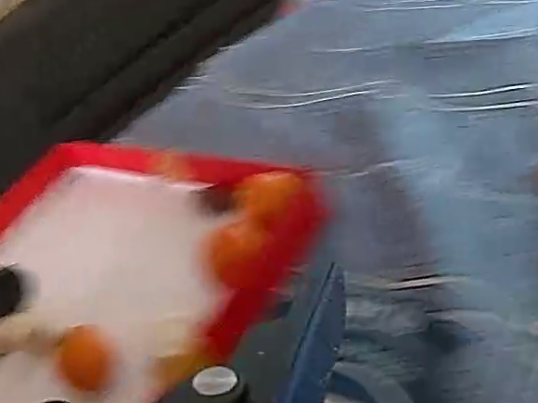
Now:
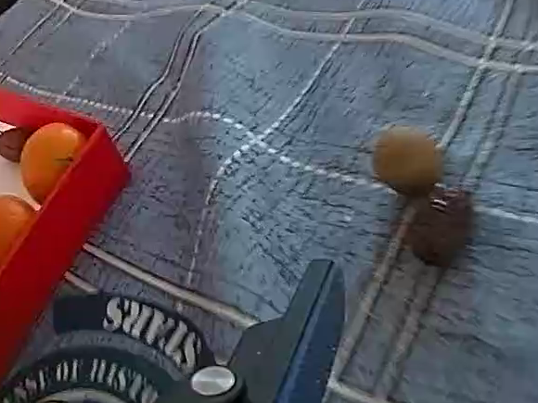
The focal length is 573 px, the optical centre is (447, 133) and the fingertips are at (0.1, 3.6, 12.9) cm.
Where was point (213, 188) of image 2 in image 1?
[408, 215]
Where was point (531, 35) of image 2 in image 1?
out of view
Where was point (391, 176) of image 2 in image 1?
out of view
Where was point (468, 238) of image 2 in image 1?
out of view
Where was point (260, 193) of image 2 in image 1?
[446, 213]
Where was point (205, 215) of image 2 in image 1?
[410, 228]
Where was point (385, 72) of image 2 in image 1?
[527, 127]
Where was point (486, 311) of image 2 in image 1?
out of view
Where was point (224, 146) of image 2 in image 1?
[410, 186]
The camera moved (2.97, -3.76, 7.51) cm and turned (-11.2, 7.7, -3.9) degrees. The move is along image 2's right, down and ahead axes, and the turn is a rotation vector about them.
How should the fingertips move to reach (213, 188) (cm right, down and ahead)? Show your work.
Same point in image 1: (408, 215)
Lens distortion: too large to triangulate
Estimated depth ≈ 18.5 cm
Right of the camera ≈ -8.0 cm
Down from the camera ≈ 1.9 cm
From the fingertips = (right, down, depth) - fingertips = (-8.0, 1.9, 18.5) - (0.1, 3.6, 12.9) = (-8.1, -1.7, 5.6) cm
Would closing now pinch that exact spot? no
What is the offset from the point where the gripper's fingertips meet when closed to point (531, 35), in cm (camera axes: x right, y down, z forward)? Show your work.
Same point in image 1: out of view, so can't triangulate
Estimated depth ≈ 23.9 cm
Right of the camera = (x - centre x) * depth / focal length = (531 - 447) * 23.9 / 573 = 3.5 cm
Down from the camera = (y - centre y) * depth / focal length = (35 - 133) * 23.9 / 573 = -4.1 cm
From the fingertips = (right, down, depth) - fingertips = (3.5, -4.1, 23.9) - (0.1, 3.6, 12.9) = (3.4, -7.7, 11.0) cm
Would closing now pinch that exact spot? no
